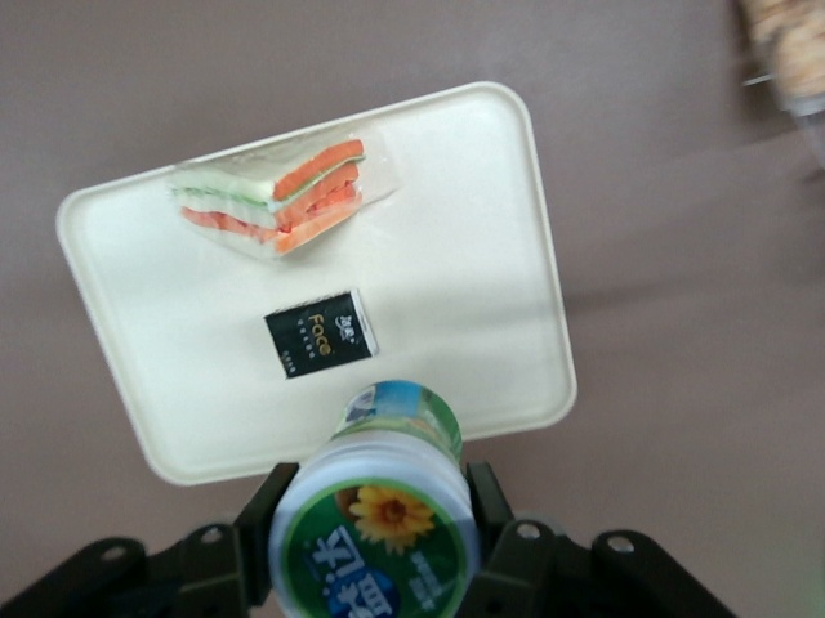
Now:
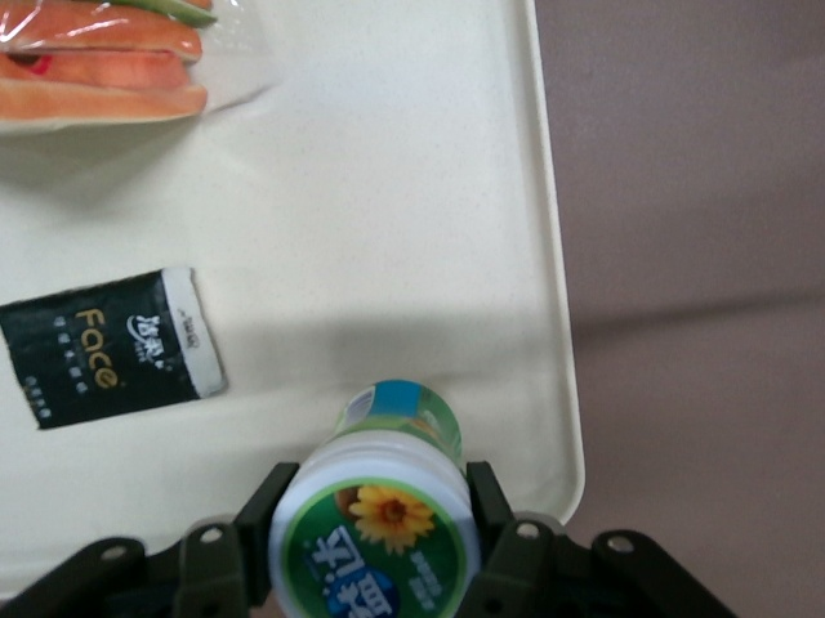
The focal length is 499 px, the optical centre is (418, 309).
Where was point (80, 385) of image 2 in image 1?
[311, 354]
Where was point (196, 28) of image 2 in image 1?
[356, 164]
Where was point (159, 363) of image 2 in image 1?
[352, 340]
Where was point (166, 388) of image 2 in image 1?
[355, 352]
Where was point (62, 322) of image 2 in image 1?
[301, 322]
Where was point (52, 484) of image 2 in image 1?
[281, 411]
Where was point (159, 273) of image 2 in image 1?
[349, 293]
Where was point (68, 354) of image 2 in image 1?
[305, 338]
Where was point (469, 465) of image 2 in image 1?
on the gripper
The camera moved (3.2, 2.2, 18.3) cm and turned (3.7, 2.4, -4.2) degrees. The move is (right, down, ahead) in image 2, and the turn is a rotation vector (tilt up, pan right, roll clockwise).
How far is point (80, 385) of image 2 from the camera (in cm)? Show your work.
In image 1: (311, 354)
Lens distortion: small
With the camera's turn undone = (311, 354) rotated by (-3.7, -2.4, 4.2) degrees = (284, 378)
Shift in x = 284 - 80 = 204 px
Pixels from centre = 284 - 418 = -134 px
Depth = (focal length × move right - pixels from centre × move ahead) / shift = (499 × 3.2 - (-134) × 18.3) / 204 = (1596.8 - (-2452.2)) / 204 = 4049 / 204 = 19.8 cm
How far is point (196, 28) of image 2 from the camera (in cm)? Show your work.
In image 1: (356, 164)
Lens distortion: small
With the camera's turn undone = (356, 164) rotated by (-3.7, -2.4, 4.2) degrees = (345, 193)
Shift in y = 193 - 28 = 165 px
Pixels from centre = 193 - 309 = -116 px
Depth = (focal length × move down - pixels from centre × move ahead) / shift = (499 × 2.2 - (-116) × 18.3) / 165 = (1097.8 - (-2122.8)) / 165 = 3220.6 / 165 = 19.5 cm
